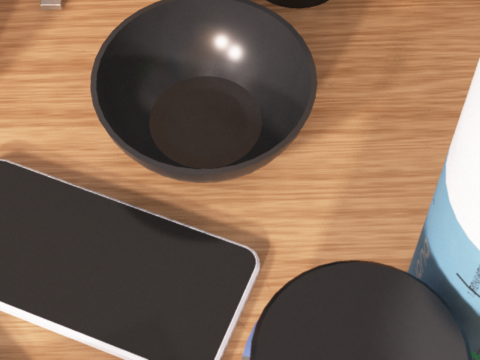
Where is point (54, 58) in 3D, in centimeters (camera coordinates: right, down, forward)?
(-10.7, -7.0, 57.2)

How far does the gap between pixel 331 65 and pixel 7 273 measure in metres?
0.22

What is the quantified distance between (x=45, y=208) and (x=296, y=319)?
7.93 inches

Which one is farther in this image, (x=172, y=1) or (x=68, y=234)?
(x=172, y=1)

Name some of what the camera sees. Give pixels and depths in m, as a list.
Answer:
- bowl [203,88]: 0.556 m

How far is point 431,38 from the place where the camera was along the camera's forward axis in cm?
58.1

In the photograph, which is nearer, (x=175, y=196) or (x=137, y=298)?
(x=137, y=298)

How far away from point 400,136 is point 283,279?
110mm

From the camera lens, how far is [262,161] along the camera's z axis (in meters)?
0.49

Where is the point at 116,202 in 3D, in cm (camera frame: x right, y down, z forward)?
(-6.4, 1.1, 51.2)

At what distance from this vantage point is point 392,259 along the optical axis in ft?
1.66

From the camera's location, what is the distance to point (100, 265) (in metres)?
0.49

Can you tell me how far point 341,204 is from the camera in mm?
522

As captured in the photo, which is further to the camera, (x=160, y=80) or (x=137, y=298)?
(x=160, y=80)

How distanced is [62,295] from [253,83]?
161 mm

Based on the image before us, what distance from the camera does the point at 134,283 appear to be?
488mm

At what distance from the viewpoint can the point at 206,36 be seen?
555 mm

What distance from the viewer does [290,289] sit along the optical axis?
35.8cm
